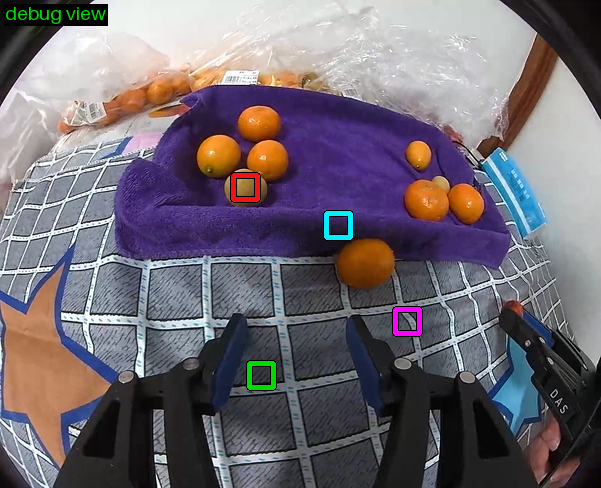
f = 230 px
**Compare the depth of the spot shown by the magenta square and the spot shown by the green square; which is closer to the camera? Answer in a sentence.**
The nearer one is the spot shown by the green square.

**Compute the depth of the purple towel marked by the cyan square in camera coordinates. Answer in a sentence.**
It's about 5.1 in away.

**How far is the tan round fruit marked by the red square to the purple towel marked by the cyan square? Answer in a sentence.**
They're about 2.5 in apart.

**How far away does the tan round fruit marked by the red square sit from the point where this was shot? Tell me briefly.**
5.5 in or so.

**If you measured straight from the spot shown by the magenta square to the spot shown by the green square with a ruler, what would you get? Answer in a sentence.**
I'd say 3.9 in.

